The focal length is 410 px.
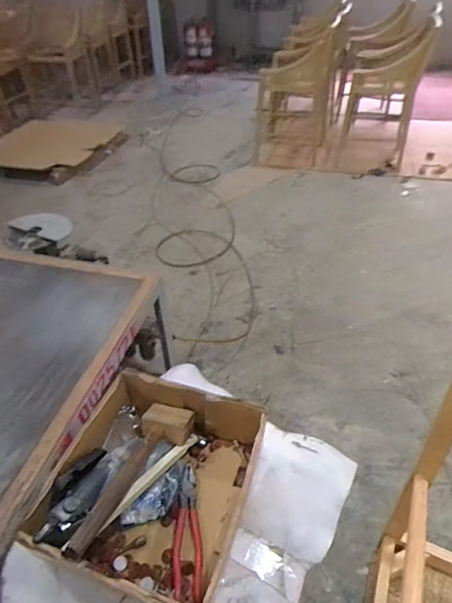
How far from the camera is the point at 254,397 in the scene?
5.576 feet

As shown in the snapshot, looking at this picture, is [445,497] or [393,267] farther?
[393,267]

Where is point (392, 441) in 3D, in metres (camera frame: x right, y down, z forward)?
(0.631, 0.532, 1.550)

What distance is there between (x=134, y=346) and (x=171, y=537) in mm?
906

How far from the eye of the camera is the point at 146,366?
1576 millimetres

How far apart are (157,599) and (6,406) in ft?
1.717

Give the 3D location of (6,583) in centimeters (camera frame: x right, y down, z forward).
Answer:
(-34.6, 44.3, 62.7)

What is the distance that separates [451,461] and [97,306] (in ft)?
4.551

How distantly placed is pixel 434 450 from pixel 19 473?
2.289ft

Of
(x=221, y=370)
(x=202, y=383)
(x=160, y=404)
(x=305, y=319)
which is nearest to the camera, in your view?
(x=160, y=404)

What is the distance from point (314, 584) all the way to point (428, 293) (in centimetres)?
149.5

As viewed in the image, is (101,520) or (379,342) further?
(379,342)

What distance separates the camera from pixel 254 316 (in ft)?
6.669

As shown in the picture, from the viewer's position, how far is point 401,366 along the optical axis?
72.07 inches

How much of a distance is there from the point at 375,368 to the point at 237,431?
4.015 feet

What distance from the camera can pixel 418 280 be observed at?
7.309 feet

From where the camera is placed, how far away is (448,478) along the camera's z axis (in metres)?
1.461

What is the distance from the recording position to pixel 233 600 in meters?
0.593

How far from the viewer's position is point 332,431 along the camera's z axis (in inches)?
62.45

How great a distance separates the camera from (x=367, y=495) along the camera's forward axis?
1.420 metres

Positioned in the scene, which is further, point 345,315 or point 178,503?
point 345,315

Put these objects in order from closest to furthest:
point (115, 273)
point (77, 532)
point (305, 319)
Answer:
point (77, 532), point (115, 273), point (305, 319)

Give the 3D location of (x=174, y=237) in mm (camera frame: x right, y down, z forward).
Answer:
(-315, -391, 2532)
